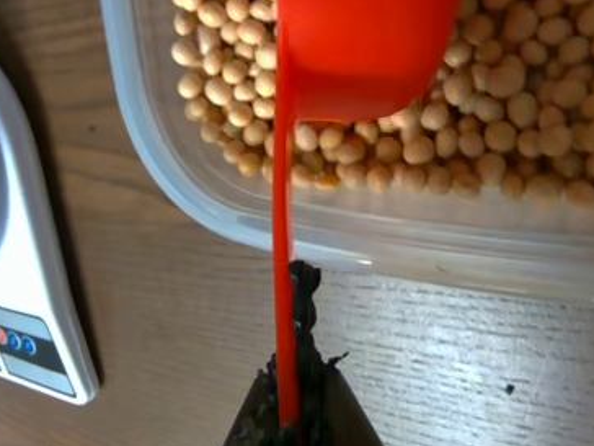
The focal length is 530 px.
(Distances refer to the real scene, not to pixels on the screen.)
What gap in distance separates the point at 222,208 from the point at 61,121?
0.541 ft

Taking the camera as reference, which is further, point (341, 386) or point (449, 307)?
point (449, 307)

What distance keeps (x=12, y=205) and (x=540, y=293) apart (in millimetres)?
243

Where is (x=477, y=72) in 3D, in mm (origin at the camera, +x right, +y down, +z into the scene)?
(40, -33, 118)

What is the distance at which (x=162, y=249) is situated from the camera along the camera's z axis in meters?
0.247

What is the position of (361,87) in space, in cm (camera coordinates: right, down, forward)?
(1.1, -2.4, 9.4)

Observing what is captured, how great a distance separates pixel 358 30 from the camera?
88 mm

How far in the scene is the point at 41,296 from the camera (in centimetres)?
27.1

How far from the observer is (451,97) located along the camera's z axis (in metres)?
0.121

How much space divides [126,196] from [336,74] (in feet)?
0.590

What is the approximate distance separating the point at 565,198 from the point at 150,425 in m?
0.261

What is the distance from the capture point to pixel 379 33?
0.089 m

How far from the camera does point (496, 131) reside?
117 millimetres

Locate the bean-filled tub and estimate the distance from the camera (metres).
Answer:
[503,250], 0.104 metres

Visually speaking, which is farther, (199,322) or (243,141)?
(199,322)

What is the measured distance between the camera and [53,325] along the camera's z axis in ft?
0.904

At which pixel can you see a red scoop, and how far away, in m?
[363, 13], 0.087 m

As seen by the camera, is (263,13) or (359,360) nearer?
(263,13)

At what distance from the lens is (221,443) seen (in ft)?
0.888
